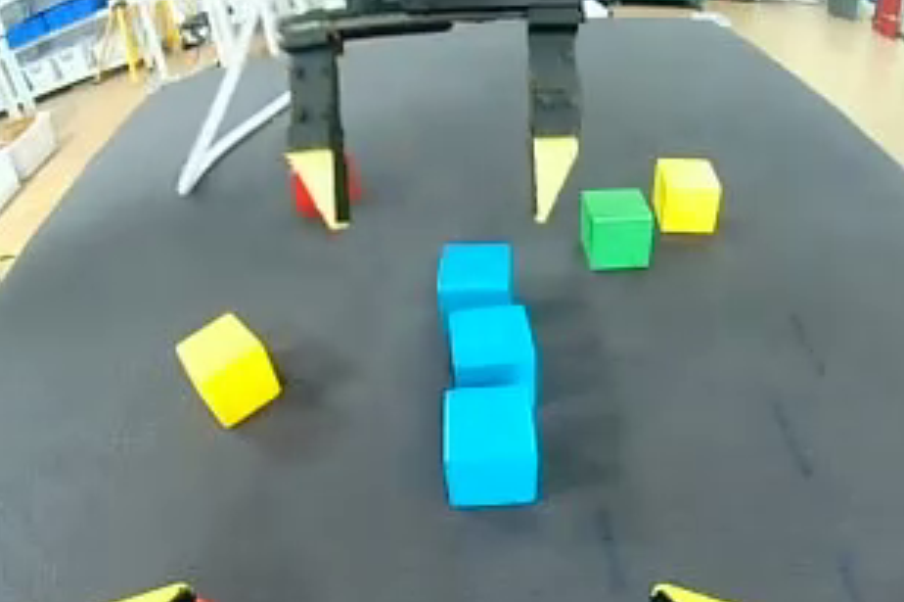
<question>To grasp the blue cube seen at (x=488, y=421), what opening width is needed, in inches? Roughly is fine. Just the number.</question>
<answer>1</answer>
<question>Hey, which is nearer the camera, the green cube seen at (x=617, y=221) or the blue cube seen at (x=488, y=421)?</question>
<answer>blue cube</answer>
